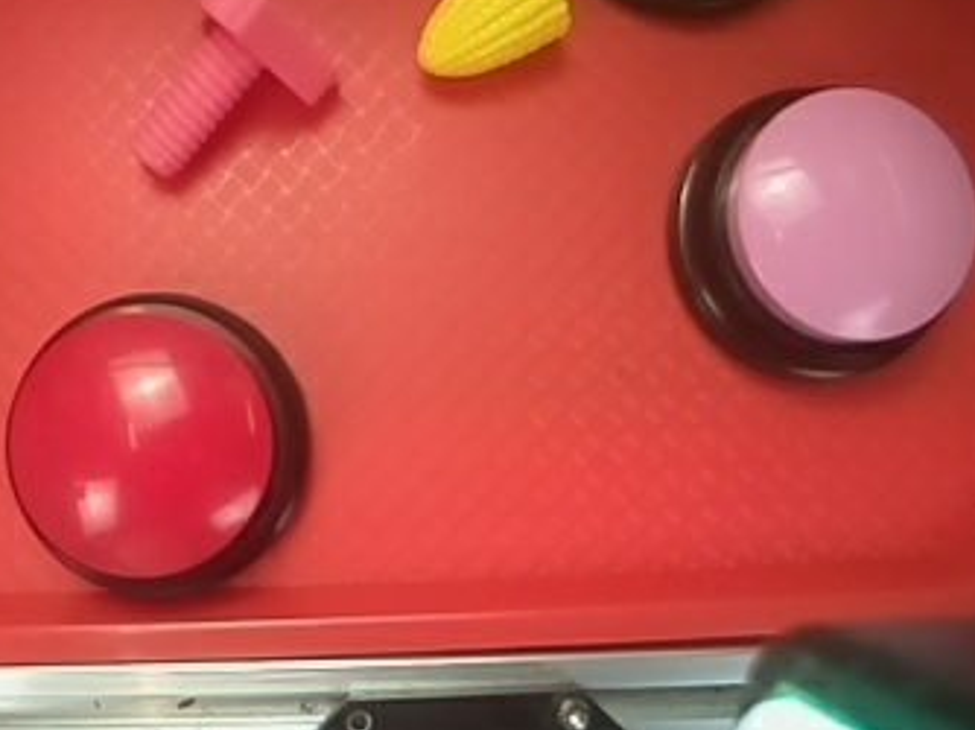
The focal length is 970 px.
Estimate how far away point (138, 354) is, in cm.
25.3
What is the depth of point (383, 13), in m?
0.29
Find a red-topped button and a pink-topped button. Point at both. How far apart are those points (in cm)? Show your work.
Red-topped button: at (150, 445), depth ≈ 25.1 cm
Pink-topped button: at (836, 223), depth ≈ 26.1 cm
Difference in the image plane ≈ 19.5 cm
Depth difference = 26.1 - 25.1 = 1.0 cm
Straight-line distance = √(difference in the image plane² + depth difference²) = √(19.5² + 1.0²) = 19.5 cm
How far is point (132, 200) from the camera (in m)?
0.29
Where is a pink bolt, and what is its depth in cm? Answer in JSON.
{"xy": [229, 68], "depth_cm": 26.7}
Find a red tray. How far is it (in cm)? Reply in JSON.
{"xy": [462, 427], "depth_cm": 28.9}
